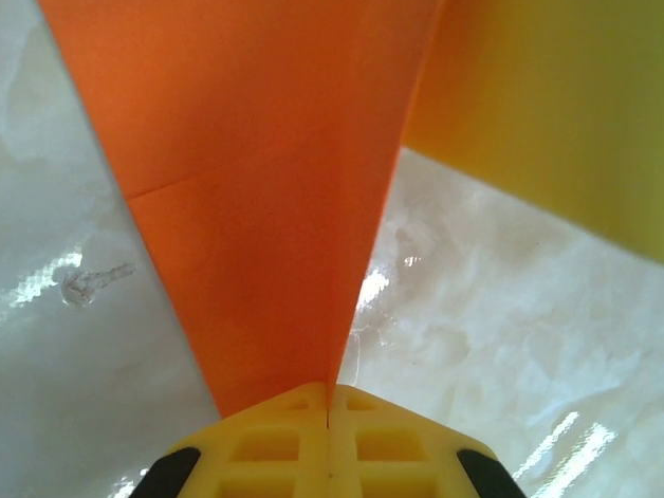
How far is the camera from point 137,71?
0.267 ft

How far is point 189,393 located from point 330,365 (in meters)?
0.036

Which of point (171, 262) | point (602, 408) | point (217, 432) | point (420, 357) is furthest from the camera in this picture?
point (602, 408)

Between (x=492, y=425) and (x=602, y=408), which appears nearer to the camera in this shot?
(x=492, y=425)

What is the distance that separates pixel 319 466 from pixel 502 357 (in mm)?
91

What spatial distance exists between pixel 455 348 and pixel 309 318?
47mm

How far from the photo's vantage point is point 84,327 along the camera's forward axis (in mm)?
84

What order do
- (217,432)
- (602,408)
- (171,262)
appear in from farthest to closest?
(602,408), (171,262), (217,432)

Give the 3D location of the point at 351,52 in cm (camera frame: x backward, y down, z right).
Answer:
(-10.0, -4.7, 0.5)

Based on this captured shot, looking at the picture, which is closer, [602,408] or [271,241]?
[271,241]

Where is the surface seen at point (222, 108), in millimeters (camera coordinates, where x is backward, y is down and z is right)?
(-89, -30, -24)

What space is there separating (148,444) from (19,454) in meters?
0.024

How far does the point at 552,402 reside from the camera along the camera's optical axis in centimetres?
14.3

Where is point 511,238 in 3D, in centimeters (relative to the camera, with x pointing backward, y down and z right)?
(-12.6, -0.3, 5.4)

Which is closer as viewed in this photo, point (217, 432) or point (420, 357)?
point (217, 432)

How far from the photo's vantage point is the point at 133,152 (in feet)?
0.273

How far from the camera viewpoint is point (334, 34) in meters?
0.098

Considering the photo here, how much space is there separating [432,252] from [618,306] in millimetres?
85

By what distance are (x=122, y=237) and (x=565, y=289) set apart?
133 millimetres

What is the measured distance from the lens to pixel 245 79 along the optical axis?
0.297 feet

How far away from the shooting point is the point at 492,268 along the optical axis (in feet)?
0.407

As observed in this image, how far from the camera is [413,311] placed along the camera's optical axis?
0.115 m

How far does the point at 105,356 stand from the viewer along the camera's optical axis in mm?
86
